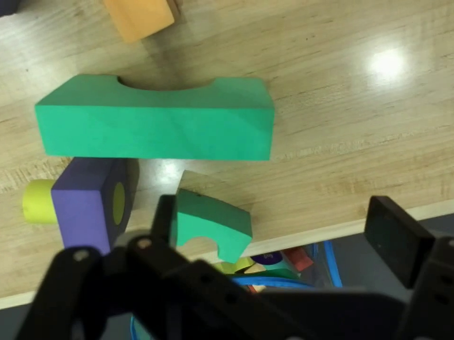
| the larger green arch block at 156,132 - width (centimeters) | 4.8 |
| measured depth of the purple block at 86,208 (centimeters) | 25.8 |
| true distance the larger green arch block at 156,132 to the purple block at 86,208 (centimeters) | 8.4 |
| distance from the small green block at 213,219 to the yellow cylinder at 40,201 (centimeters) | 14.9 |
| the small green block at 213,219 range from camera (centimeters) | 32.5 |
| the larger green arch block at 156,132 depth (from camera) (centimeters) | 22.6 |
